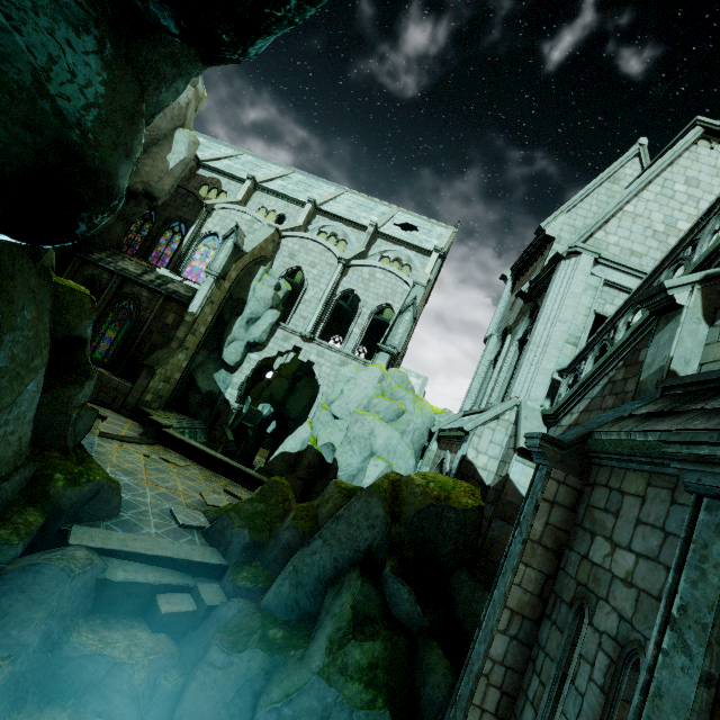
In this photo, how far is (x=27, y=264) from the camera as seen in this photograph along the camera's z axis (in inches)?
262

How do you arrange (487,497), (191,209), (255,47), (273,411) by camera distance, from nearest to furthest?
(255,47)
(487,497)
(191,209)
(273,411)

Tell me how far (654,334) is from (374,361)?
48.5ft

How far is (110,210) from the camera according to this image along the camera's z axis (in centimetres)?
517

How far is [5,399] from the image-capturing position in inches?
247

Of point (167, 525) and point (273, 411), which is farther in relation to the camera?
point (273, 411)

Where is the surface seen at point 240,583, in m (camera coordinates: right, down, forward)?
(-2.92, 5.45, 8.78)

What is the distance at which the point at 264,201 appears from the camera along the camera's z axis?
32.2 metres

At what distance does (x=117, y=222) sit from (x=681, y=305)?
3037cm

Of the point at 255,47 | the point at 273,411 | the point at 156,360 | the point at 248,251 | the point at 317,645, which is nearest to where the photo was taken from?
the point at 255,47

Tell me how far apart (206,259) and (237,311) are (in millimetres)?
24677

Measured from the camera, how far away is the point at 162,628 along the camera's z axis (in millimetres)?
7633

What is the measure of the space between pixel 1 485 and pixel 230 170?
34.3 metres

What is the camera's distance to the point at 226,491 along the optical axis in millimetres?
15375

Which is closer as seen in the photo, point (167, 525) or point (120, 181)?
point (120, 181)

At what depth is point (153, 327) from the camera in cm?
2253

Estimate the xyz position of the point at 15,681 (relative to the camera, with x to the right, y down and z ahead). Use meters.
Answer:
(-5.65, 5.27, 5.90)

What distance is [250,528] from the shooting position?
980 cm

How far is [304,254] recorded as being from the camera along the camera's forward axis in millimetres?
27406

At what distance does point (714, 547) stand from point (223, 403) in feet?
84.1

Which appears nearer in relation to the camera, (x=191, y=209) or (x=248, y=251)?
(x=248, y=251)

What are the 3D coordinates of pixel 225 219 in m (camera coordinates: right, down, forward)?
(-10.54, -10.98, 28.22)

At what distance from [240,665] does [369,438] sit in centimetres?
1063
